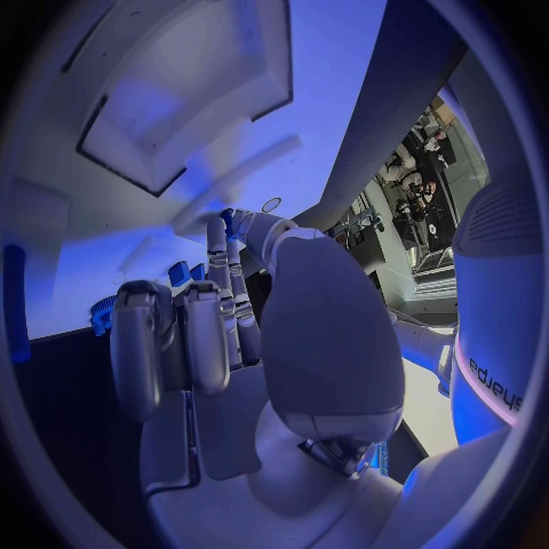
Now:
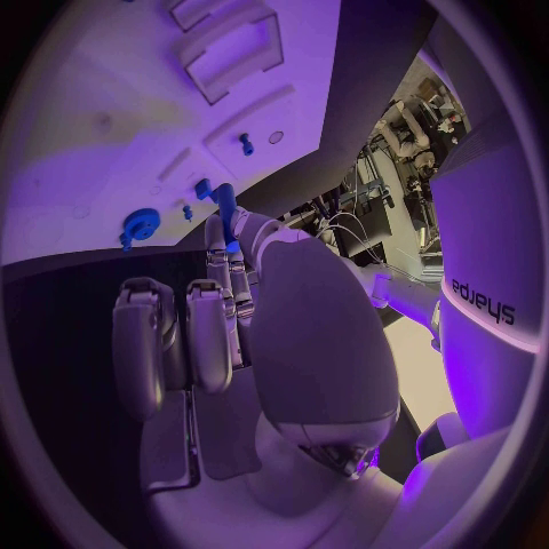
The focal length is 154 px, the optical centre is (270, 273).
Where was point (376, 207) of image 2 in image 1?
[369, 236]
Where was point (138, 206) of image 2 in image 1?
[103, 296]
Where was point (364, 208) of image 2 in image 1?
[357, 238]
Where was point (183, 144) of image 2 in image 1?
[141, 235]
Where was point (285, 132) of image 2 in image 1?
[283, 196]
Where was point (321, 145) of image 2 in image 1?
[323, 198]
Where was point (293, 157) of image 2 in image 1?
[290, 216]
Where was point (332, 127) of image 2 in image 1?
[337, 178]
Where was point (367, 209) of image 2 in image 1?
[360, 239]
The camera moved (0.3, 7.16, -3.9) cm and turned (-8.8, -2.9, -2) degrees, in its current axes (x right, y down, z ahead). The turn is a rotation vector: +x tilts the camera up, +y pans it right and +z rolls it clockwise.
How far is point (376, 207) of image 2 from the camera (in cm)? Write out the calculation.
Match in image 1: (369, 236)
Lens distortion: too large to triangulate
Estimated depth ≈ 122.8 cm
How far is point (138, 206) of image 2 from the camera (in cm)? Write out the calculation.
Match in image 1: (103, 296)
Lens distortion: too large to triangulate
Estimated depth ≈ 16.2 cm
